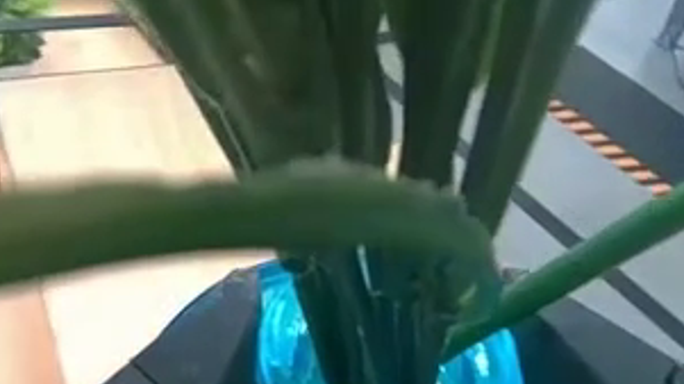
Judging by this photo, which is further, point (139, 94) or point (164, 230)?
point (139, 94)

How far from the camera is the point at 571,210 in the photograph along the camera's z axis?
215.8 cm

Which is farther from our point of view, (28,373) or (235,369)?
(28,373)

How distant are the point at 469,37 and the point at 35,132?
324 mm

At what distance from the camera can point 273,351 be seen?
0.302ft

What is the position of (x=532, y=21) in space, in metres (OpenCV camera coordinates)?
(0.016, -0.014, 0.063)

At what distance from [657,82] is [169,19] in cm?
309.0

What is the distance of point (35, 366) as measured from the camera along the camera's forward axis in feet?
1.36

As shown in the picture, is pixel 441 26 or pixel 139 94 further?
pixel 139 94

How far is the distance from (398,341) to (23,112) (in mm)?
324

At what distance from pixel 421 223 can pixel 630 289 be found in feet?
6.89

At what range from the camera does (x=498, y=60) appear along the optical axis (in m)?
0.07

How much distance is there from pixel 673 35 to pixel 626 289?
4.997ft

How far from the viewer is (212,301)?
0.09 meters

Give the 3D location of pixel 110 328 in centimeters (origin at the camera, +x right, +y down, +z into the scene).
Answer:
(-14.3, 8.4, 44.7)

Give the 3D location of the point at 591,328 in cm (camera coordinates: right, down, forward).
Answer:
(2.8, 1.5, 8.5)

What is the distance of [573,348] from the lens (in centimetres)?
8.0

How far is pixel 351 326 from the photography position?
81 millimetres

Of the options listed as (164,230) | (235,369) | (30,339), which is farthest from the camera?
(30,339)

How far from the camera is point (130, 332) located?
0.45m

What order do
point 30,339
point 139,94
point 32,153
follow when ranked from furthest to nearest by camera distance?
point 30,339
point 139,94
point 32,153

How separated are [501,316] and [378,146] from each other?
31 millimetres

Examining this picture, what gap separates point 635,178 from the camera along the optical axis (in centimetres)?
235.6
